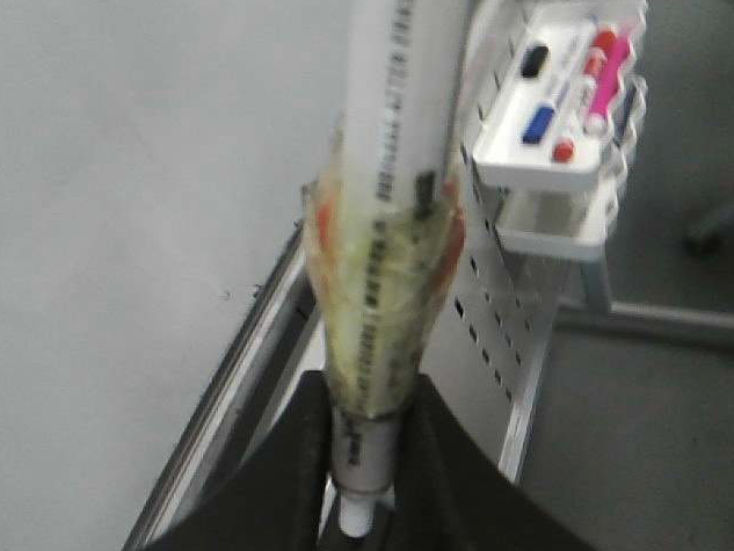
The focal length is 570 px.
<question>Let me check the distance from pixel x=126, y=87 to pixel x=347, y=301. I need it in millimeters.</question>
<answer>Approximately 111mm.</answer>
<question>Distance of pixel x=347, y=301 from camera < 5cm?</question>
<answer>Nope.</answer>
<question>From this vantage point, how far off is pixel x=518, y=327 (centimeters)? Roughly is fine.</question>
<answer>Approximately 57cm.</answer>
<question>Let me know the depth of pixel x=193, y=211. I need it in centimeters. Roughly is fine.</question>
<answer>Approximately 18cm.</answer>
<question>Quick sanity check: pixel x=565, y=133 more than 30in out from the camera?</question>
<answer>Nope.</answer>
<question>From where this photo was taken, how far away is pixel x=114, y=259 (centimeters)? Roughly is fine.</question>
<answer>Approximately 16cm.</answer>
